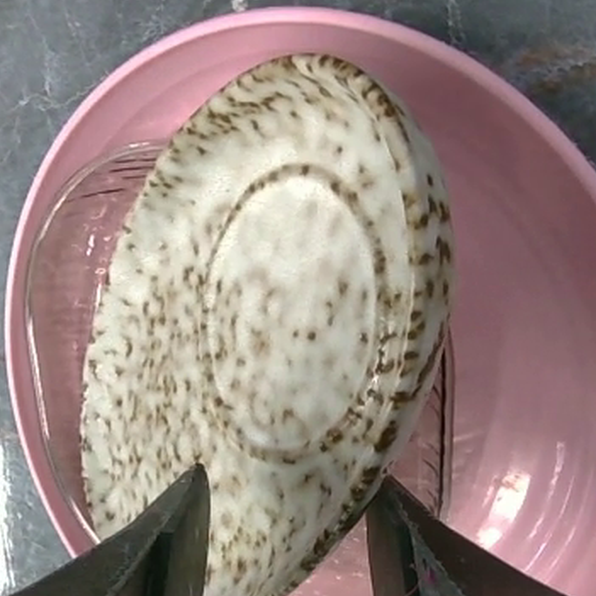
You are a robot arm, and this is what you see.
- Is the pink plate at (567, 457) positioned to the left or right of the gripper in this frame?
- right
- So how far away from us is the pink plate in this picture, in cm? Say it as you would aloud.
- sixteen centimetres
